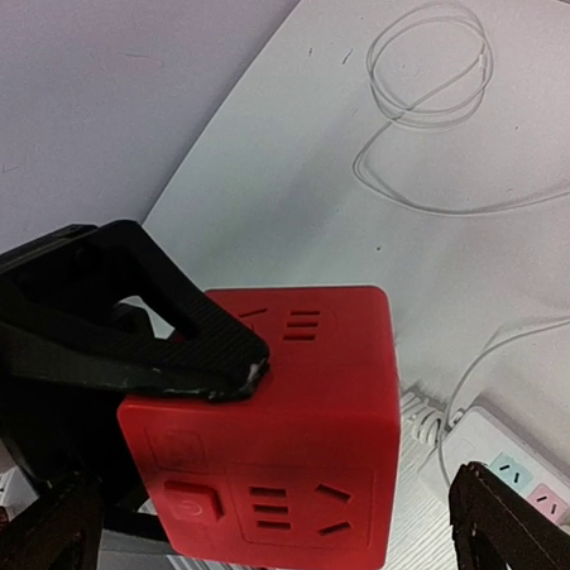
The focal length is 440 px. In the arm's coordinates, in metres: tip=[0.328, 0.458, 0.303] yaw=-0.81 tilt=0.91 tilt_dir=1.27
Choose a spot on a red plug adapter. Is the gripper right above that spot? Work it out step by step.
Red plug adapter: at (276, 479)
Spot straight below the gripper: (273, 500)
Gap right in the image ~ 0.008 m
Gap up in the image ~ 0.007 m
Image right, in the arm's axes = (cos(yaw), sin(yaw)) = (cos(-0.81), sin(-0.81)) = (0.689, -0.724)
Image up, in the arm's axes = (-sin(yaw), cos(yaw)) = (0.724, 0.689)
Move = gap right * image right + gap up * image up = 0.008 * (0.689, -0.724) + 0.007 * (0.724, 0.689) = (0.011, -0.001) m
Goal = tip + move = (0.328, 0.458) + (0.011, -0.001) = (0.339, 0.457) m
Length of the move = sqrt(0.011**2 + (-0.001)**2) = 0.011 m
Lined up (within 0.02 m)? 0.011 < 0.02, so yes
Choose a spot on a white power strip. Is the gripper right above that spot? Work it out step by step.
White power strip: at (480, 439)
Spot straight below the gripper: (273, 500)
Gap right in the image ~ 0.017 m
Gap up in the image ~ -0.012 m (as if seen from straight overhead; perspective puts the point's pixel above the landing spot)
Image right, in the arm's axes = (cos(yaw), sin(yaw)) = (cos(-0.81), sin(-0.81)) = (0.689, -0.724)
Image up, in the arm's axes = (-sin(yaw), cos(yaw)) = (0.724, 0.689)
Move = gap right * image right + gap up * image up = 0.017 * (0.689, -0.724) + (-0.012) * (0.724, 0.689) = (0.003, -0.021) m
Goal = tip + move = (0.328, 0.458) + (0.003, -0.021) = (0.331, 0.437) m
Length of the move = sqrt(0.003**2 + (-0.021)**2) = 0.021 m
Lined up (within 0.02 m)? 0.021 >= 0.02, so no
